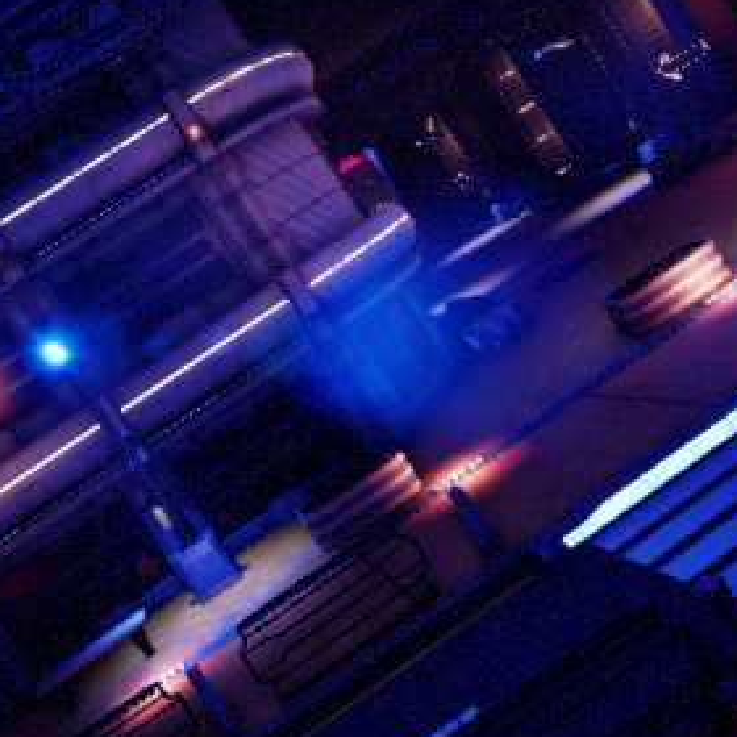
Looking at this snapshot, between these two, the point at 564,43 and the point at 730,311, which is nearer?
the point at 730,311

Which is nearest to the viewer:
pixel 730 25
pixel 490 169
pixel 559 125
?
pixel 730 25

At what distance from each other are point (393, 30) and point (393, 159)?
29383 mm

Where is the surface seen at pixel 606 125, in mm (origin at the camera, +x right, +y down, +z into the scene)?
(9401, -10225, 37846)

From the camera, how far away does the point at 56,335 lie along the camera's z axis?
17608 mm

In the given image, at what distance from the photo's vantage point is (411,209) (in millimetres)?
59546

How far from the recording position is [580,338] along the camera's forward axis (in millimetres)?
19789

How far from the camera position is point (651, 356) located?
53.6 feet

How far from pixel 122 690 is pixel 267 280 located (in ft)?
29.4

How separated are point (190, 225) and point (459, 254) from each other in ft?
95.2

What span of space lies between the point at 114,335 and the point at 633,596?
1218 cm

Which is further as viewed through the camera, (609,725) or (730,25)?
(730,25)

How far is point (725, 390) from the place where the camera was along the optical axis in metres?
13.4

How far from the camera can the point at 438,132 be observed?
1810 inches

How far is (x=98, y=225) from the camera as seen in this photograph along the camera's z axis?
17.2 metres

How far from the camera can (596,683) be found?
919 centimetres

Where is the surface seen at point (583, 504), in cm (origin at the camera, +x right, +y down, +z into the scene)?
(274, 182, 1246)

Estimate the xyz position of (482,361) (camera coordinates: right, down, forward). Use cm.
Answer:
(266, -21, 2263)

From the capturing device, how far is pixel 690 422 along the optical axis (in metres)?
13.1

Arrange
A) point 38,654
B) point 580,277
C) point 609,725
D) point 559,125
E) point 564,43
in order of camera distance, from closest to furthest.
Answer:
point 609,725 < point 38,654 < point 580,277 < point 564,43 < point 559,125

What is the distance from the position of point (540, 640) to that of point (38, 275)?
12.6 m

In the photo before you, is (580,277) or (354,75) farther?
(354,75)

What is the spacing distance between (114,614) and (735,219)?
1681 centimetres
